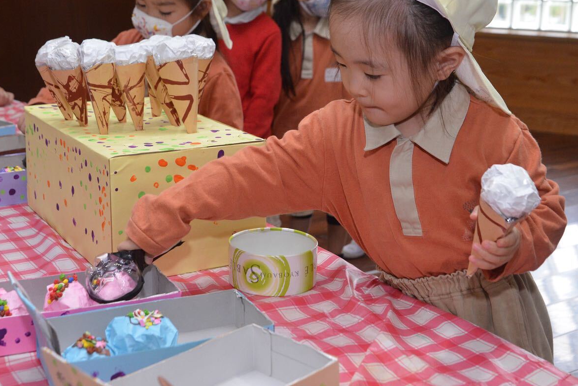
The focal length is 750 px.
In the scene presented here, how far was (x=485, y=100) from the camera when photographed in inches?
45.2

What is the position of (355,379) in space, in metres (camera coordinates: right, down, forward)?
(0.08, 0.23, 0.95)

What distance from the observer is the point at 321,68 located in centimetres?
270

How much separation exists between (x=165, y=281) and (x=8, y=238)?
17.6 inches

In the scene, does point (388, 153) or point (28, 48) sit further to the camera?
point (28, 48)

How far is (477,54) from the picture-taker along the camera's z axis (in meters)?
4.66

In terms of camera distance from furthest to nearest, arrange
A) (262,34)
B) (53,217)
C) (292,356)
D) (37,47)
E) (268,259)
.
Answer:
(37,47) → (262,34) → (53,217) → (268,259) → (292,356)

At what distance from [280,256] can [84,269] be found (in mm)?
347

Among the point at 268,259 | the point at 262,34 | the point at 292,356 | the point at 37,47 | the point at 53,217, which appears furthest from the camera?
the point at 37,47

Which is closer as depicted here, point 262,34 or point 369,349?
point 369,349

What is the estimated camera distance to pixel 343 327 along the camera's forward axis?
3.64 feet

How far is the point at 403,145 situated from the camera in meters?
1.19

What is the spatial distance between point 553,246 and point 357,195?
326mm

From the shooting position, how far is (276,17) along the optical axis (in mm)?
2783

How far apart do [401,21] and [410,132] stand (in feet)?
0.65

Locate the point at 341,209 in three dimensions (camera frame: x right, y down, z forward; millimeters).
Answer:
(92, 28, 1315)

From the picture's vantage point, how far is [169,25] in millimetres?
1870

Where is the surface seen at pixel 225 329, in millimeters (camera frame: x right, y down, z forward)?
(-90, 194, 1075)

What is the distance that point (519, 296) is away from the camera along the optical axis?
4.08 ft

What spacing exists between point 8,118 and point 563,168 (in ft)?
10.6

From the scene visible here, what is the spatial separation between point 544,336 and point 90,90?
902 millimetres

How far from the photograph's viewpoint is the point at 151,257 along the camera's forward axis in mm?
1164

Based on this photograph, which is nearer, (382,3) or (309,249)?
(382,3)
